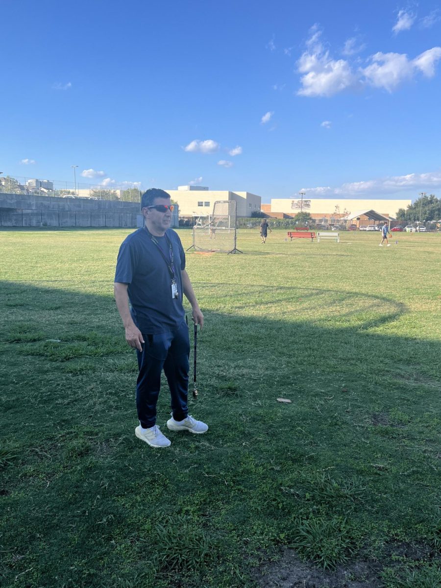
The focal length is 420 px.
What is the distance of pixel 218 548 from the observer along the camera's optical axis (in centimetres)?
235

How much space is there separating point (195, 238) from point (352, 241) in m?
20.0

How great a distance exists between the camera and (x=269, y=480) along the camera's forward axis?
2955mm

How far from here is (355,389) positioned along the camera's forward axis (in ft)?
15.3

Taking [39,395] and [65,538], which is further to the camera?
[39,395]

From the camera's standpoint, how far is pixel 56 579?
2.12 metres

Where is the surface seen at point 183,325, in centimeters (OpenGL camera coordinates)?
(-29, -25, -341)

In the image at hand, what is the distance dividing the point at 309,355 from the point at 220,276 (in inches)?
292

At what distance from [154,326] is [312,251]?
2153cm

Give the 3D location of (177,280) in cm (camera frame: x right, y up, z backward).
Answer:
(-34, 11, -339)

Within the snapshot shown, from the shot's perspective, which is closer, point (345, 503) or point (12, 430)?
point (345, 503)

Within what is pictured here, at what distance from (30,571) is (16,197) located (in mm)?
58956

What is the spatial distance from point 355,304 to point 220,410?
19.6 feet

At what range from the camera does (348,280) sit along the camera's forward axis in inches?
496

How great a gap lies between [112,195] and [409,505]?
232ft

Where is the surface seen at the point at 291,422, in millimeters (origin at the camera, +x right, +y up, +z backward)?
(643, -1169, -3836)

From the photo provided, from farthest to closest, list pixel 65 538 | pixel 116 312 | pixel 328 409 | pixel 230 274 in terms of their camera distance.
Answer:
pixel 230 274 > pixel 116 312 > pixel 328 409 > pixel 65 538

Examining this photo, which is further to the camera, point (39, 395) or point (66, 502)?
point (39, 395)

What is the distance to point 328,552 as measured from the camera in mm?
2330

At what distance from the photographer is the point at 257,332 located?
6863 millimetres

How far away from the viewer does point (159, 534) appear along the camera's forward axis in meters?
2.41

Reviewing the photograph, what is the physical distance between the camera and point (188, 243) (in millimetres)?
29234

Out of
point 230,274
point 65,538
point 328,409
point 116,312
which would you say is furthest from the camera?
point 230,274
